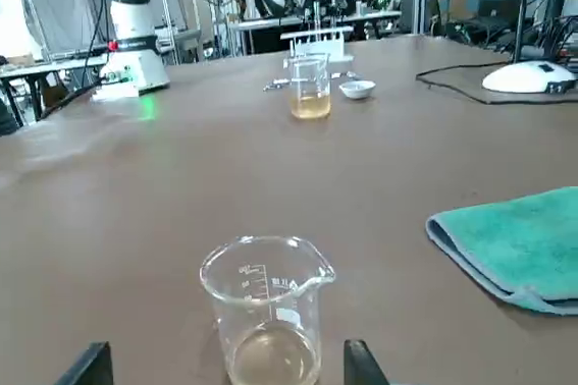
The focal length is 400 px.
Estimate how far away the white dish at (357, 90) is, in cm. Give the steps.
True span ≈ 5.9 cm
Opposite edges: (340, 90), (372, 90)
Apparent span = 372 - 340 = 32 px
Depth = focal length · true span / apparent span = 400 · 5.9 / 32 = 73.8 cm
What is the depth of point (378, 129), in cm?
59.1
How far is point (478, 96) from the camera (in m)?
0.690
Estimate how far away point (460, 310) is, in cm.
24.7
